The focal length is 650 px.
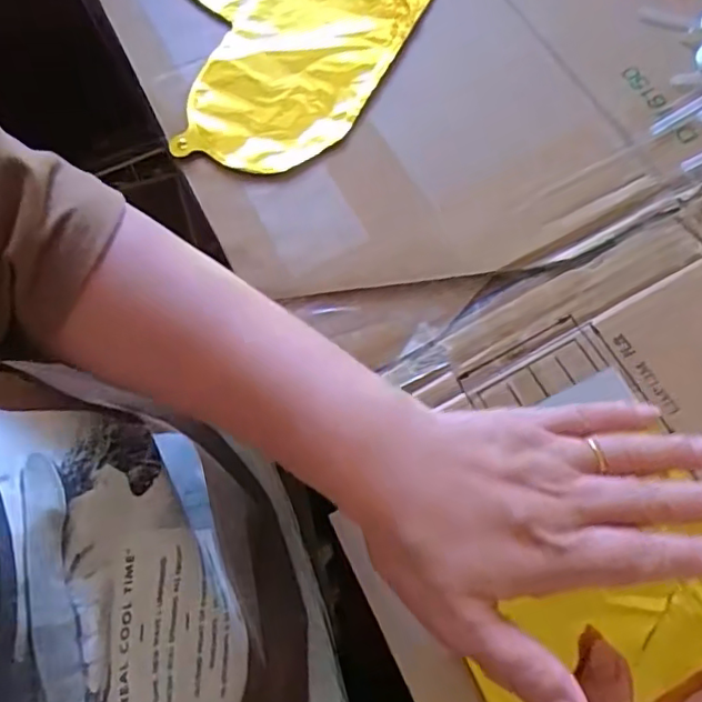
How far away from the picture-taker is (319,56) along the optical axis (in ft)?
1.36

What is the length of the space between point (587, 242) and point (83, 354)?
10.82 inches

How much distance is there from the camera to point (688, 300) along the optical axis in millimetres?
357

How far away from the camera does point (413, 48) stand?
16.32 inches

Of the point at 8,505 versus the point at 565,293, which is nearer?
the point at 8,505

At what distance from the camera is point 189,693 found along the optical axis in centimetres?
32.9

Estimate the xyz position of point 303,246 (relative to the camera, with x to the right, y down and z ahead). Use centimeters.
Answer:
(-2.8, -6.2, 36.9)

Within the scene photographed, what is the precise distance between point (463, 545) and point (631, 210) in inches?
9.18

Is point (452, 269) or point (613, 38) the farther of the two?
point (613, 38)

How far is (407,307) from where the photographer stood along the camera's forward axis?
363 mm

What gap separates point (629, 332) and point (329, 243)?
17.1 centimetres

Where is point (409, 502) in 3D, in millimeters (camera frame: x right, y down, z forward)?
(21, 56, 252)

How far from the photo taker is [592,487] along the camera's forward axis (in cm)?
27.7

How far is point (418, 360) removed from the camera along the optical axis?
0.35 meters

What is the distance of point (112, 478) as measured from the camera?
28.5 centimetres

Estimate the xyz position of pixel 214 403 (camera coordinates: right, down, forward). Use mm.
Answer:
(-59, 21, 280)

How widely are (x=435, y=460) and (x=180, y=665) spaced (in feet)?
0.56

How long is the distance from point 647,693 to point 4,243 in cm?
32.7

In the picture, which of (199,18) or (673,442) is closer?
(673,442)

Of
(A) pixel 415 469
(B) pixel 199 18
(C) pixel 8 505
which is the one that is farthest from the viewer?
(B) pixel 199 18

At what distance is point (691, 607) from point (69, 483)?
27.4cm

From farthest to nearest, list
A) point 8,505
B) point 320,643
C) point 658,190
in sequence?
point 320,643, point 658,190, point 8,505

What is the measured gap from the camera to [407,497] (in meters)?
0.25
